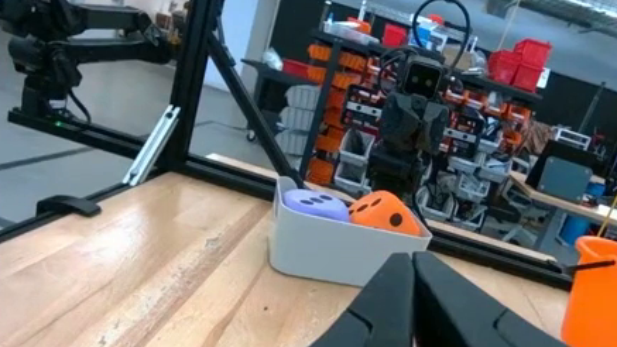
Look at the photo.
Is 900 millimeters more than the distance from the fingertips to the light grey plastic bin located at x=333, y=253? yes
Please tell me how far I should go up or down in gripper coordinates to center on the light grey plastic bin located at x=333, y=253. down 200 millimeters
